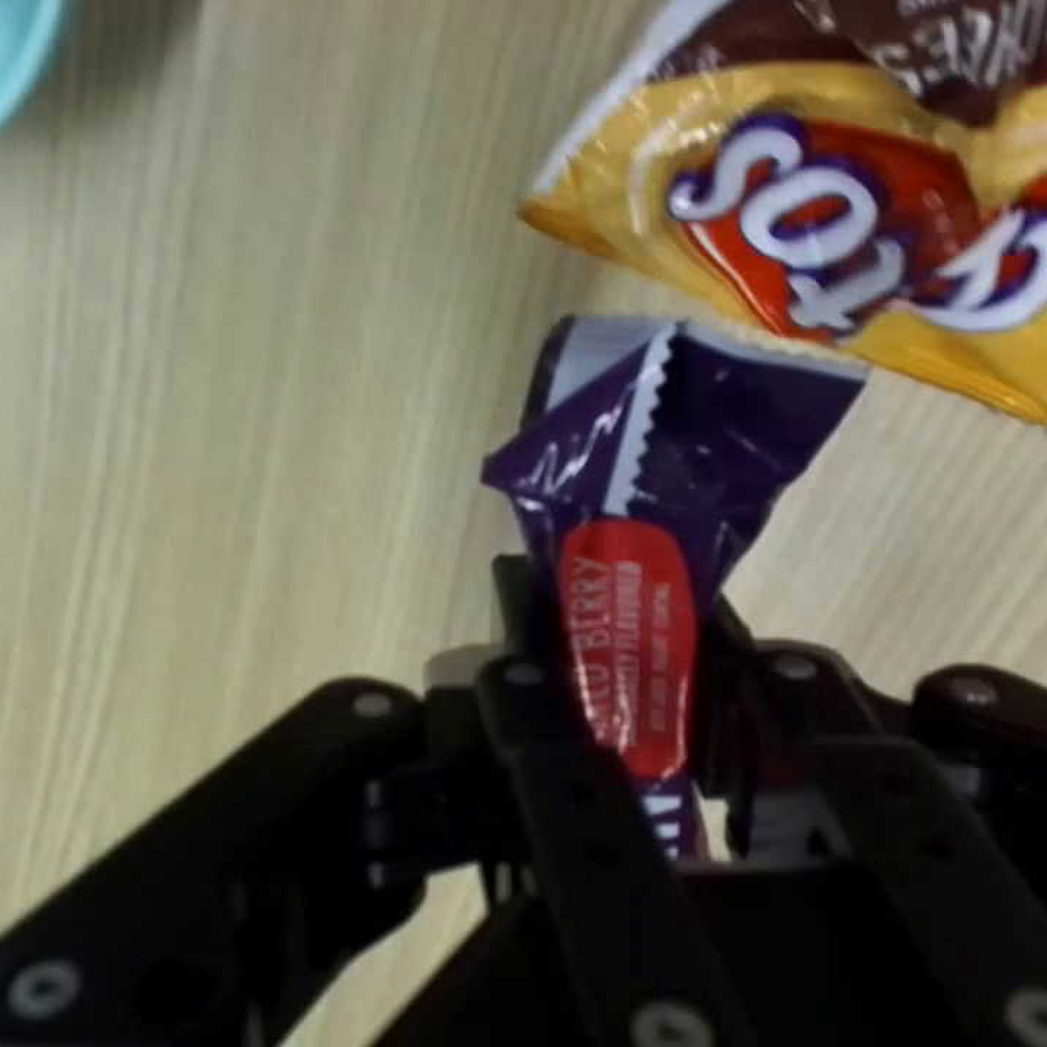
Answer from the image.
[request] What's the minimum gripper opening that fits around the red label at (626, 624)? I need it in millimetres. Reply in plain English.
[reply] To grasp the red label at (626, 624), the gripper must open about 18mm.
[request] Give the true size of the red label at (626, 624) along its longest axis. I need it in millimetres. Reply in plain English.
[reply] The actual length of the red label at (626, 624) is close to 35mm.
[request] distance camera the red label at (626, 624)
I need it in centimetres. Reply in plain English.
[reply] The range from the camera to the red label at (626, 624) is 13.9cm.
